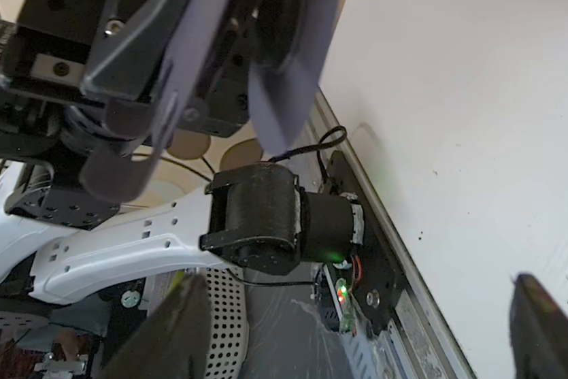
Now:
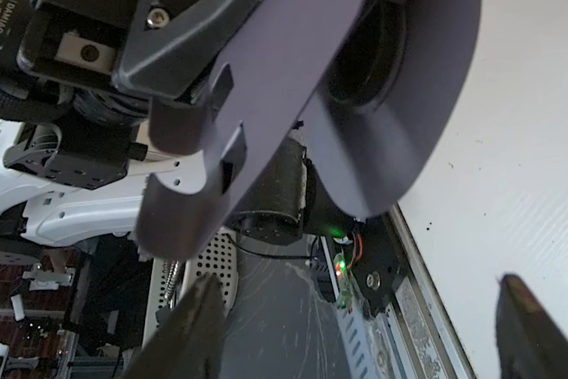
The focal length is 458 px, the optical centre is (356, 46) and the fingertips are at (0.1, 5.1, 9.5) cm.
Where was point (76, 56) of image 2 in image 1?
[49, 72]
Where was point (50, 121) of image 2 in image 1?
[41, 156]
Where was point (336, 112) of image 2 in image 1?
[266, 81]
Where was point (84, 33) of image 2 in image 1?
[55, 52]
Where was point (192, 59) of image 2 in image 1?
[143, 56]
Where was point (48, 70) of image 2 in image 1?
[25, 86]
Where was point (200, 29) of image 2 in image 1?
[145, 26]
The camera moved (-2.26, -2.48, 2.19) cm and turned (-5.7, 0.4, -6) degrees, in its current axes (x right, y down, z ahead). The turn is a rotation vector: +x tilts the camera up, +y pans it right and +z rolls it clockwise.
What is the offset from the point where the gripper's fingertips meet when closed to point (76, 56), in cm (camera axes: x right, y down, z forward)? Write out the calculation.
Same point in image 1: (49, 72)
Lens distortion: small
With the camera's turn undone = (49, 72) rotated by (5.7, -0.4, 6) degrees = (45, -6)
Disparity in y = -6 - 56 = -62 px
Pixels from centre = -6 - 46 = -52 px
Depth = (focal length · move down - pixels from centre · move ahead) / disparity = (458 · (-2.48) - (-52) · 2.19) / (-62) = (-1135.84 - (-113.88)) / (-62) = -1021.96 / (-62) = 16.5 cm
Right of the camera = (x - centre x) · depth / focal length = (76 - 356) · 16.5 / 458 = -10.1 cm
Down from the camera = (y - centre y) · depth / focal length = (56 - 46) · 16.5 / 458 = 0.4 cm
From the fingertips = (right, down, depth) - fingertips = (-10.1, 0.4, 16.5) - (0.1, 5.1, 9.5) = (-10.2, -4.7, 7.0) cm
Between the fingers? no
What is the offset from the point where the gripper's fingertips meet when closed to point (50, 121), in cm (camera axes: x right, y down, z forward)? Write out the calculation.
Same point in image 1: (41, 156)
Lens distortion: small
With the camera's turn undone = (41, 156) rotated by (5.7, -0.4, 6) degrees = (34, 76)
Disparity in y = 76 - 121 = -45 px
Pixels from centre = 76 - 46 = 30 px
Depth = (focal length · move down - pixels from centre · move ahead) / disparity = (458 · (-2.48) - 30 · 2.19) / (-45) = (-1135.84 - 65.7) / (-45) = -1201.54 / (-45) = 26.7 cm
Right of the camera ≈ -18.0 cm
Down from the camera ≈ 4.1 cm
From the fingertips = (right, down, depth) - fingertips = (-18.0, 4.1, 26.7) - (0.1, 5.1, 9.5) = (-18.1, -1.0, 17.2) cm
Between the fingers? no
